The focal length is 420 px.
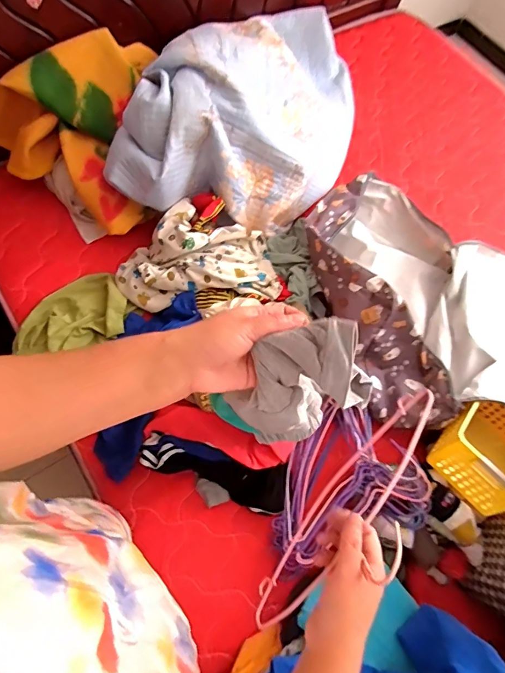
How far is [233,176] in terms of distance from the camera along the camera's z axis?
1.02 meters

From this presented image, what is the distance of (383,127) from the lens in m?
1.33

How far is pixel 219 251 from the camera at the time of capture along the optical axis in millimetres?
1041

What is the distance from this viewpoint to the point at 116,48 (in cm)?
101.5

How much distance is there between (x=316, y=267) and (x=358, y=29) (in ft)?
3.46

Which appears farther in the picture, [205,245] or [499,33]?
[499,33]

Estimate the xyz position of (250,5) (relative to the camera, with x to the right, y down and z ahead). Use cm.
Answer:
(-0.6, -98.7, 121.1)

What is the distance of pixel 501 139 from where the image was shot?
1.36m

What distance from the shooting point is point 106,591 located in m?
0.35

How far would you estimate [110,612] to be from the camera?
0.33m

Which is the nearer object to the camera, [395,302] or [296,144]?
[395,302]

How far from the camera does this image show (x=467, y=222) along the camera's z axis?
4.066ft

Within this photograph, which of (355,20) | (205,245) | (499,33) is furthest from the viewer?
(499,33)

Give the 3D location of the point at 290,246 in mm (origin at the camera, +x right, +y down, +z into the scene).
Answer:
(101, -241, 1113)

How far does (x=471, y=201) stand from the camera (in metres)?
1.26

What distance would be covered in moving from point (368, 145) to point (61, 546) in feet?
4.39

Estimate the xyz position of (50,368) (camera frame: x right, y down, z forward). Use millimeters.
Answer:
(-175, 27, 359)

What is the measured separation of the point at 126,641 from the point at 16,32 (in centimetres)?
123.6

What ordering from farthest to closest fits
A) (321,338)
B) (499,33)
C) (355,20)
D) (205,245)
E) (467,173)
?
(499,33)
(355,20)
(467,173)
(205,245)
(321,338)

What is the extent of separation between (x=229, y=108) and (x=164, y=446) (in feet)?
2.59

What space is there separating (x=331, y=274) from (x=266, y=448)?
1.379 feet

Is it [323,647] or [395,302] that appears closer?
[323,647]

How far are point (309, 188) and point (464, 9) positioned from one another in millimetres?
1742
